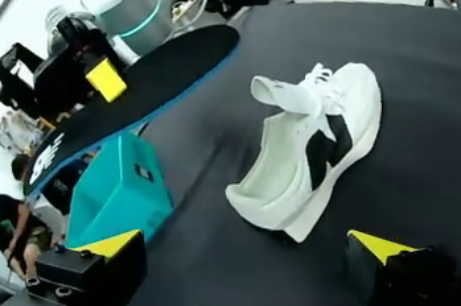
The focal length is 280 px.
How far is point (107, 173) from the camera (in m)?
0.860
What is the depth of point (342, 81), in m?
0.391
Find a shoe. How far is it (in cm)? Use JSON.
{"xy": [325, 129], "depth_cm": 34.8}
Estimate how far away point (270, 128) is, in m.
0.372
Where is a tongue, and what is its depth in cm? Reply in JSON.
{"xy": [293, 98], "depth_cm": 33.3}
